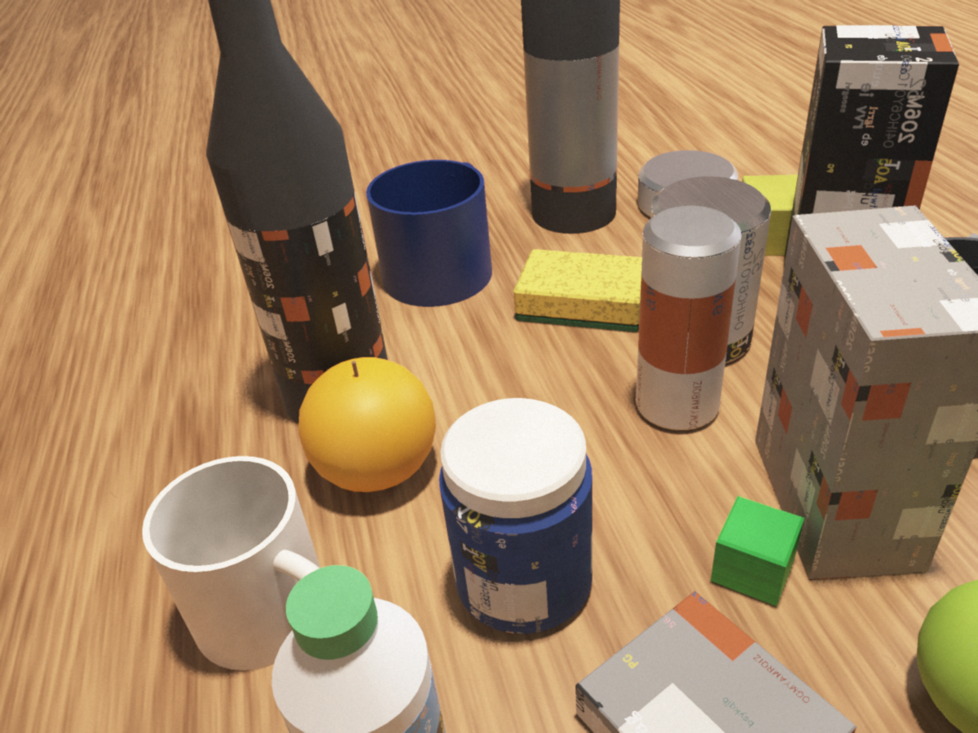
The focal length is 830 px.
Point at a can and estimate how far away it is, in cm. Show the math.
Pixel: (685, 314)
Endpoints: (683, 429), (692, 206)
Apparent size = √((692 − 683)² + (429 − 206)²) = 223 px
True size ≈ 13.7 cm
Distance from the camera = focal length × true size / apparent size = 830 × 13.7 / 223 = 51.0 cm
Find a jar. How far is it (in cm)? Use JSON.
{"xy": [518, 514], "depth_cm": 36.3}
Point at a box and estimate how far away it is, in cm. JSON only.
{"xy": [874, 117], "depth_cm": 51.8}
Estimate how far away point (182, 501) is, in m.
0.419
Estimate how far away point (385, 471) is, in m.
0.470
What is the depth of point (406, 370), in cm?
49.5
